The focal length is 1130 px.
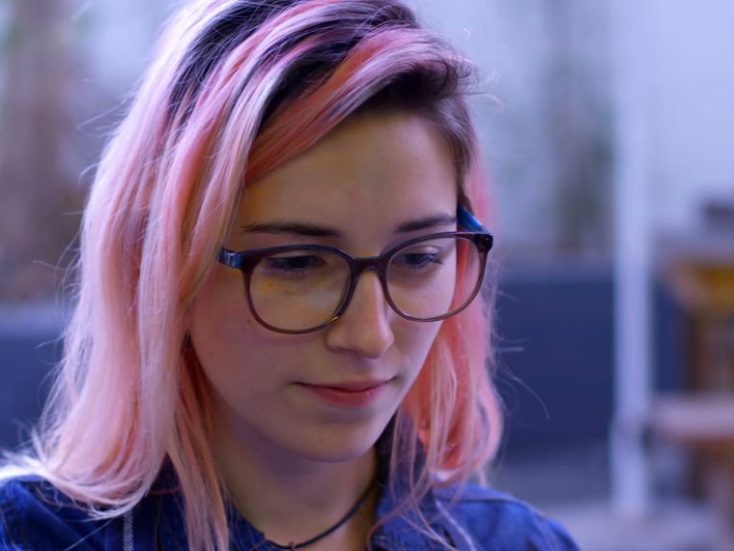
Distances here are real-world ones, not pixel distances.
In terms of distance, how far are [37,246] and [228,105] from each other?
4.44m

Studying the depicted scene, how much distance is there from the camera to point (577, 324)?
5053 mm

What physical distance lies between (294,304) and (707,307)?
3196mm

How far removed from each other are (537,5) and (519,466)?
2212mm

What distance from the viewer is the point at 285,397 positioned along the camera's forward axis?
0.99 m

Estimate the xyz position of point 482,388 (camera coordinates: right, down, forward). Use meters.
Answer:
(0.13, 0.13, 1.28)

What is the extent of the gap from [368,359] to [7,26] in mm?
4423

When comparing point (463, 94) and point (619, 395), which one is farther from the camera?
point (619, 395)

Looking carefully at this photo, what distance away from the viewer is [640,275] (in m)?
3.99

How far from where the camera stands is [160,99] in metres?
1.03

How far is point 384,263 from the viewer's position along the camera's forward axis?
3.19ft

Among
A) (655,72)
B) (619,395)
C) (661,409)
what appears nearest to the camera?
(661,409)

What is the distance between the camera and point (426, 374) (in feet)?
4.03

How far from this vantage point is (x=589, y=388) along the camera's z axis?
5.02 meters

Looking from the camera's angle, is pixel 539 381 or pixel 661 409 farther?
pixel 539 381

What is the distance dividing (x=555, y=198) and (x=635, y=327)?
1.64 meters

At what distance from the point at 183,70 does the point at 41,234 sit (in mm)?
4359

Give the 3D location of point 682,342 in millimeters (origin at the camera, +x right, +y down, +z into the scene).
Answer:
(1323, 282, 4701)

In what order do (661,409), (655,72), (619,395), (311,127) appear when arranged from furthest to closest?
(655,72) → (619,395) → (661,409) → (311,127)

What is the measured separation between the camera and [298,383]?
3.24ft

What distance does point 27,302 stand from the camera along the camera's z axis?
500 centimetres

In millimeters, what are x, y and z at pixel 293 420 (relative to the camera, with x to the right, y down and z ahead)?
(-65, 128, 995)

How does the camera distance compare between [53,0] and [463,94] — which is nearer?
[463,94]
